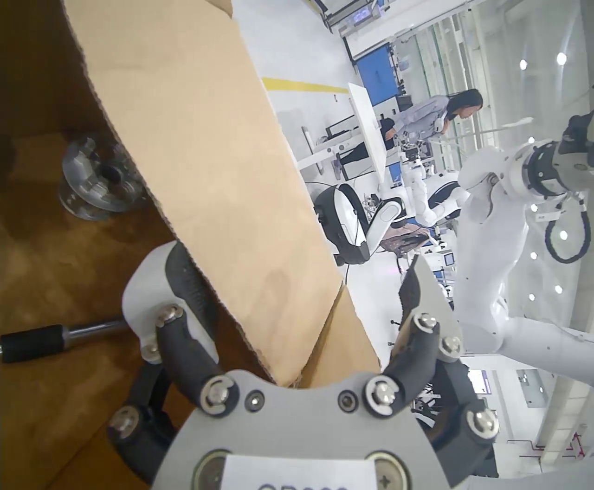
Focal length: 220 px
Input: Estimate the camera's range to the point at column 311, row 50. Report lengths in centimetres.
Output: 299.4 cm.
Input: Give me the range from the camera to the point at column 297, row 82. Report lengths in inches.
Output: The point at column 297, row 82 sits about 90.6 in away.
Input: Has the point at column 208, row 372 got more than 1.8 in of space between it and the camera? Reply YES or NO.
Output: YES
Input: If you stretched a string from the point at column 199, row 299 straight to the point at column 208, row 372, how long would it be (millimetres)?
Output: They're about 36 mm apart.
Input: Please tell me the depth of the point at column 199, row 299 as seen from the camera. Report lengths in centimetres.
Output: Looks like 9.3 cm.
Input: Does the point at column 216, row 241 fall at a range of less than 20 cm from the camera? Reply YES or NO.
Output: YES
